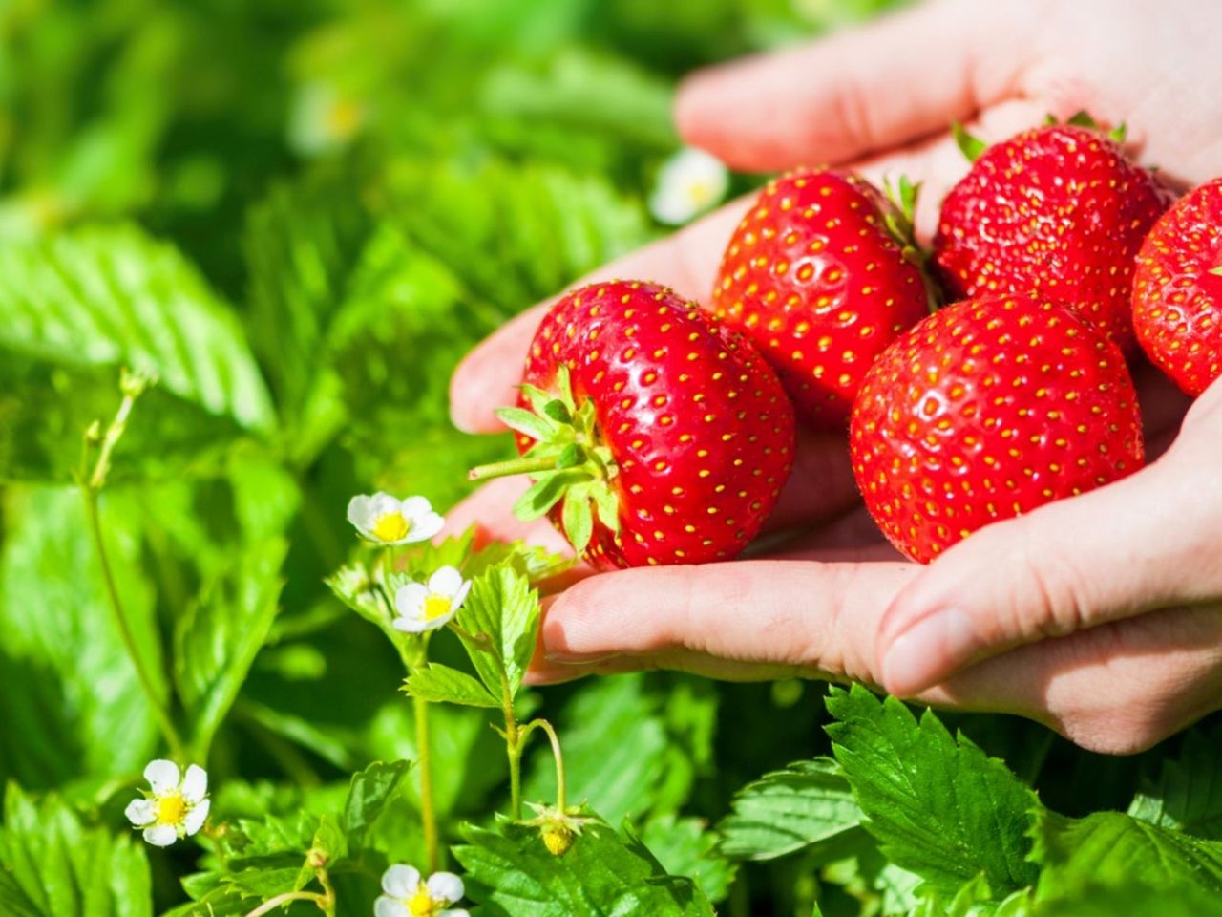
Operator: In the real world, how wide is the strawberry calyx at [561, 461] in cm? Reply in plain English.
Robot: The strawberry calyx at [561, 461]: about 2.3 cm.
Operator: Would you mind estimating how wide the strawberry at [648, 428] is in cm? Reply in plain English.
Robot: I'd put it at 3.7 cm.
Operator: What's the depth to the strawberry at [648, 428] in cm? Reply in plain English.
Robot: I'd say 28.1 cm.
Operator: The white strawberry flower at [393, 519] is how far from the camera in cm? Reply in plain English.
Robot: Somewhere near 29.0 cm.
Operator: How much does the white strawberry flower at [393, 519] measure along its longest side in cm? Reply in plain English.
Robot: I'd say 1.4 cm.
